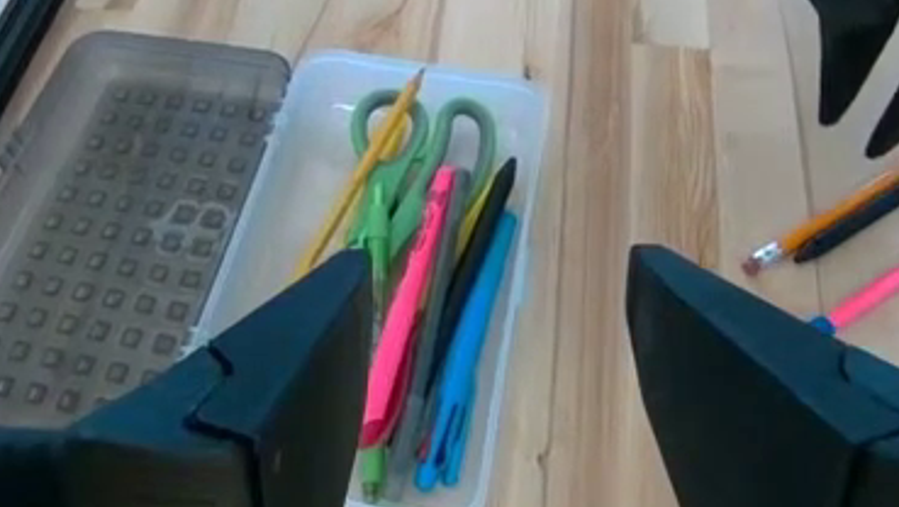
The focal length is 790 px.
Operator: Which way is the pink highlighter at <391, 359>, left or right of the gripper jaws?
Robot: Looks like left.
Operator: Tell me whether the hand should shift up or down, as the wrist camera sees it, to point at the pink highlighter at <391, 359>.
Robot: Down in the wrist-cam view.
Operator: Before approaching the pink marker at <878, 291>, how far must I move horizontally and vertically to be lined up? In centimetres, please.
Robot: 19.6 cm right and 13.1 cm down in the end effector's frame.
Operator: quick check: the orange pencil at <883, 181> left or right of the tool tip
Robot: Pretty sure it's right.
Operator: What is the forward (approach-axis) distance from the jaw tips to the pink marker at <878, 291>? In centimetres, please.
Robot: Approximately 22.3 cm.
Operator: gripper has to go left to reach the yellow pencil at <395, 120>? Return a boolean.
Robot: true
Operator: The yellow pencil at <395, 120> — how far ahead of the fingertips along the approach axis? In centimetres, please.
Robot: 28.8 cm.
